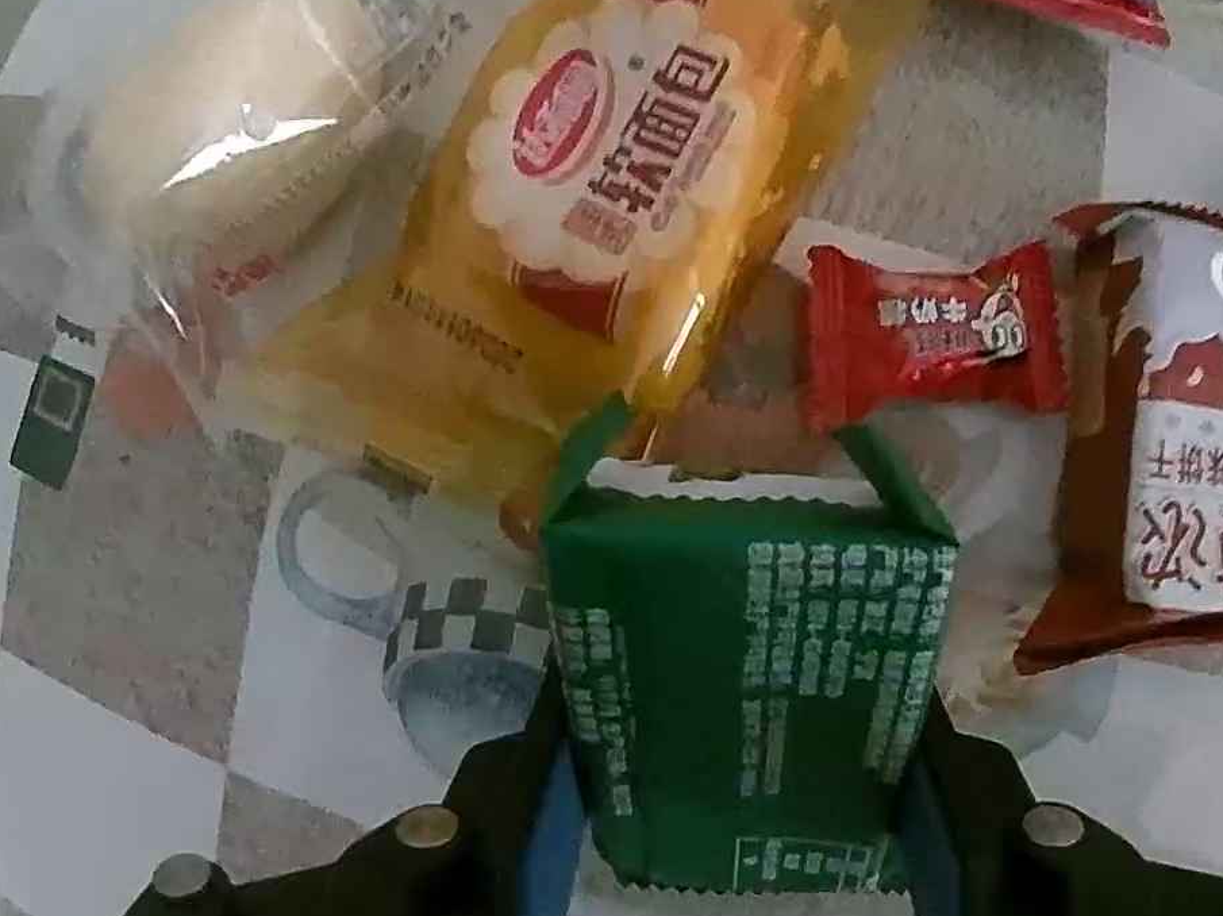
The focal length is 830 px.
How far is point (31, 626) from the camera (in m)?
0.12
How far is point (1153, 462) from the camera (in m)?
0.11
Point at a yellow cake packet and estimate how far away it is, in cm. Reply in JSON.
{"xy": [638, 138], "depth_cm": 9.9}
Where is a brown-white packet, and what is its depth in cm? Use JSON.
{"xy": [1187, 510], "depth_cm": 11.2}
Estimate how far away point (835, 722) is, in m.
0.09
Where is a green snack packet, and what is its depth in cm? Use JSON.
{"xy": [750, 631], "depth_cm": 8.6}
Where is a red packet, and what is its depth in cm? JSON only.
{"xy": [885, 333], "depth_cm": 12.4}
